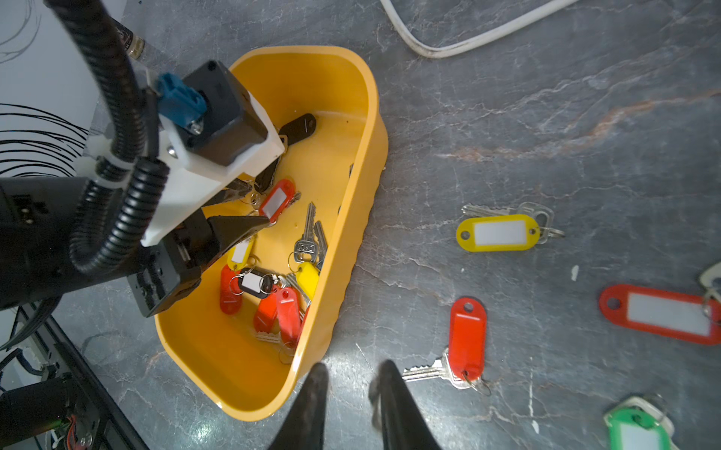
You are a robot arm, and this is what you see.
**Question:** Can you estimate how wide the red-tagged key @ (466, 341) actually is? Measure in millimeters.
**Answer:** about 22 mm

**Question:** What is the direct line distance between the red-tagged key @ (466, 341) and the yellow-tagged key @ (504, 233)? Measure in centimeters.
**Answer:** about 7.2 cm

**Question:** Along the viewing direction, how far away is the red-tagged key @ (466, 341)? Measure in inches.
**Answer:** about 6.6 in

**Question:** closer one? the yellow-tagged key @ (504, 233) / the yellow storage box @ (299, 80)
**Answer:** the yellow-tagged key

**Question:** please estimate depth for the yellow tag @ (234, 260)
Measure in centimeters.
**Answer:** about 25.6 cm

